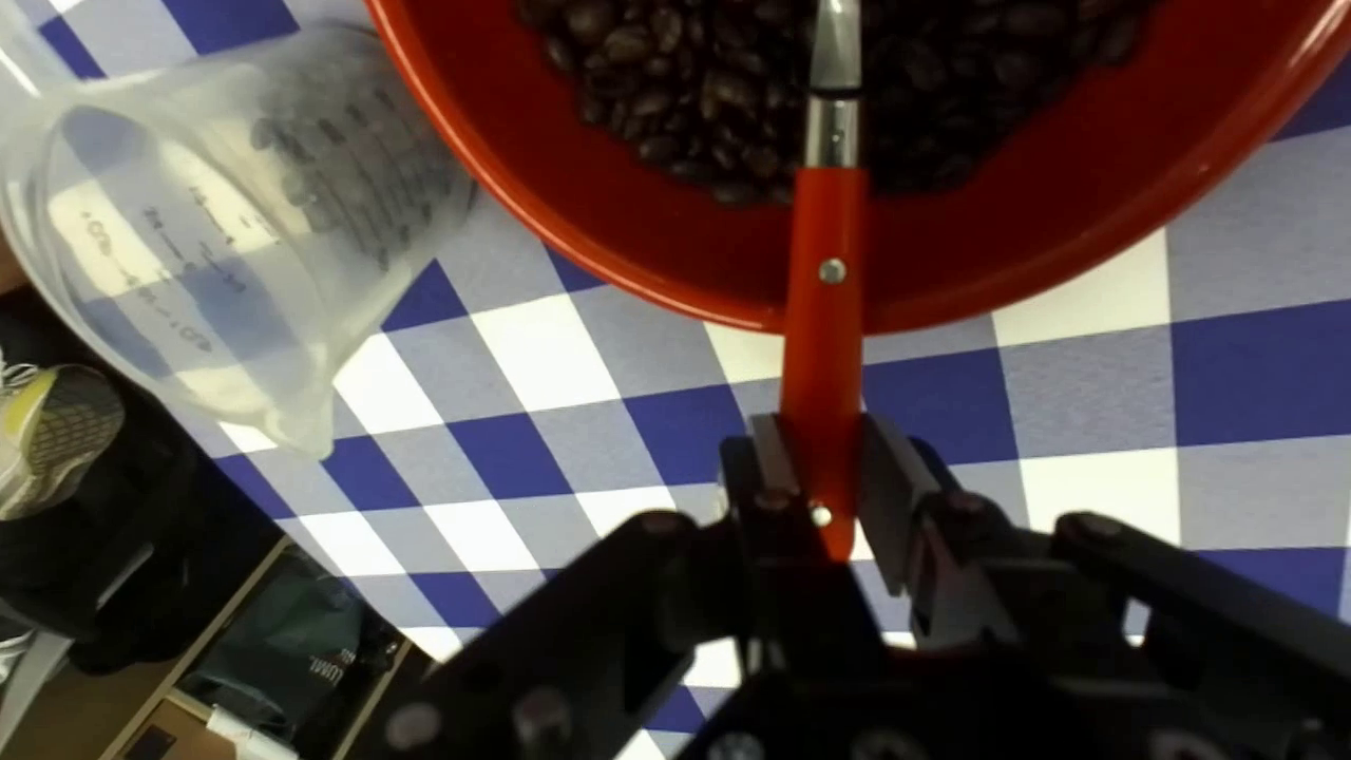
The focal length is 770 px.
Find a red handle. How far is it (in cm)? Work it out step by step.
Pixel: (823, 325)
Endpoints: (784, 362), (861, 365)
Span in the image = sqrt((861 - 784)**2 + (365 - 362)**2) = 77 px
True span ~ 1.5 cm
Distance from the camera = focal length * true span / span in the image = 770 * 1.5 / 77 = 15.0 cm
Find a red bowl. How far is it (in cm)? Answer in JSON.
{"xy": [1114, 159], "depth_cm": 14.5}
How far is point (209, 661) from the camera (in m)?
1.43
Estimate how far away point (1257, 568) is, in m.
0.24
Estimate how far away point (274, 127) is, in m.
0.17
